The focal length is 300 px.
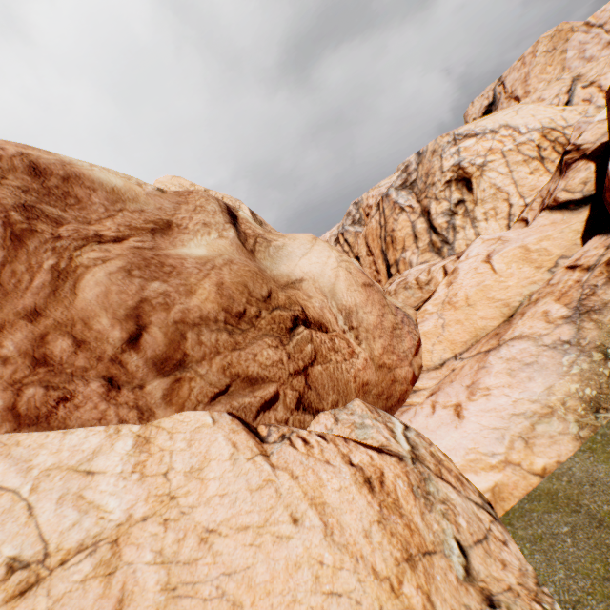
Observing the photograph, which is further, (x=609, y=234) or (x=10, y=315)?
(x=609, y=234)

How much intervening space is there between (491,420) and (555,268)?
7197 mm

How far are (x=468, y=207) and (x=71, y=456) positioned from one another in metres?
27.2

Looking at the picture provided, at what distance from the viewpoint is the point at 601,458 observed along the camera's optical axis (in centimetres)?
696

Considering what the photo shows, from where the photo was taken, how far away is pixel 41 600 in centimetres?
383

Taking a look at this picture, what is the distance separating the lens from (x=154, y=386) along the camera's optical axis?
6.47m

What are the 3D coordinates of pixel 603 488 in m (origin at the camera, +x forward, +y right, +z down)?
(6.34, 6.21, 3.81)

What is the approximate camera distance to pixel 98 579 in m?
4.12

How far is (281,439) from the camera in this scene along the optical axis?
21.9 ft

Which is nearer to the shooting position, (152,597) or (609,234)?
(152,597)

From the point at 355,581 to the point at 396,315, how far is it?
29.2 ft

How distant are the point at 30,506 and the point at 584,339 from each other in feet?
41.1

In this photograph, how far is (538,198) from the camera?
15672 mm

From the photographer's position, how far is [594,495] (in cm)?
632

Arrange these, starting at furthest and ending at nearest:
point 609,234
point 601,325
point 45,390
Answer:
point 609,234, point 601,325, point 45,390

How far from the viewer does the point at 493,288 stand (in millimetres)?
12492

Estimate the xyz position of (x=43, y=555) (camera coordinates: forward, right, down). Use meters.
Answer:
(4.22, -3.62, 3.46)

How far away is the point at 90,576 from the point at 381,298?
10.3m

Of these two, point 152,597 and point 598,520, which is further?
point 598,520

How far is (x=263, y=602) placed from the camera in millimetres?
4145

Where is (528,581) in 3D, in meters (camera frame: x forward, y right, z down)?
(5.30, 3.88, 4.81)

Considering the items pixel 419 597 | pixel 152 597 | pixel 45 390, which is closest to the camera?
pixel 152 597

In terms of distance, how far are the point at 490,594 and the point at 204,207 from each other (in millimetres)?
11196
